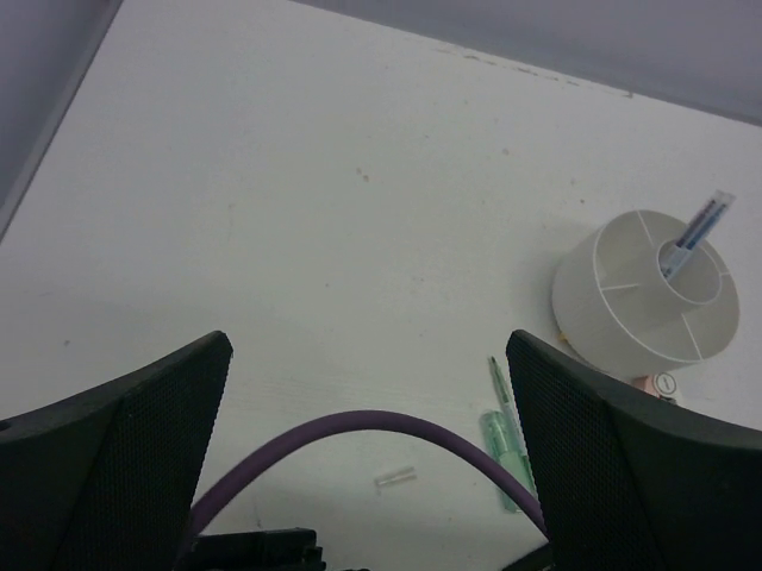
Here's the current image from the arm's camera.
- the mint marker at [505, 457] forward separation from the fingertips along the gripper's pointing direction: 0.079 m.
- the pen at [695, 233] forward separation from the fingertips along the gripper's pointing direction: 0.211 m.
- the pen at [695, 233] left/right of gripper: Right.
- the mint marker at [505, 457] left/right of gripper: Right.
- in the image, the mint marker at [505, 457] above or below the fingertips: Below.
